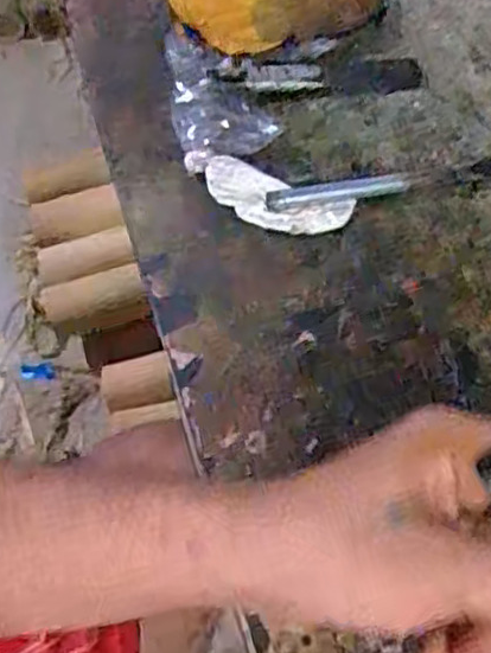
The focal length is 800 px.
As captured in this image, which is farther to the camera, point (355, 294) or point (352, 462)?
point (355, 294)

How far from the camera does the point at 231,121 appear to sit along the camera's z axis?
1.764 ft

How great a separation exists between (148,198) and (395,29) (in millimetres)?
238

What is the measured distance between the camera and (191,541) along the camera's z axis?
29.0cm

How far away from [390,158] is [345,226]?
71mm

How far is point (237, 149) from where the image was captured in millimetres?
534

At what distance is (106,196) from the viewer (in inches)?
43.04

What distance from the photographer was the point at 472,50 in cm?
58.0

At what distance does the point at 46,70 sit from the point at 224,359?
3.461ft

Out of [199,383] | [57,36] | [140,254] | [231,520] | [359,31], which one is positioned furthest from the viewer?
[57,36]

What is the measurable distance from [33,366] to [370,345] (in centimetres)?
74.7

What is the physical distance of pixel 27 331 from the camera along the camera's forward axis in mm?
1107

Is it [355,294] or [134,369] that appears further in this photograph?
[134,369]

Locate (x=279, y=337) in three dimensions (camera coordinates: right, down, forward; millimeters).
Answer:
(20, 5, 463)

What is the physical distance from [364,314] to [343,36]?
252mm

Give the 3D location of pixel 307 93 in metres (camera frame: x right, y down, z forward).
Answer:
(0.045, -0.169, 0.562)

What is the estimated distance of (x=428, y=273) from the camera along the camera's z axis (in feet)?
1.54

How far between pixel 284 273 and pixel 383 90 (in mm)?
172

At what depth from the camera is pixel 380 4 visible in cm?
60.1

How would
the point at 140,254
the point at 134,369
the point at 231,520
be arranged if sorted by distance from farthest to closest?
1. the point at 134,369
2. the point at 140,254
3. the point at 231,520

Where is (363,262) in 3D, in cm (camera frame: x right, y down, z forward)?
(7.2, -3.9, 48.0)

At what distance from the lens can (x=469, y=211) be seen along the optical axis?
49.2 cm

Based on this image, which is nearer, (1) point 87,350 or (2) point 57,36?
(1) point 87,350
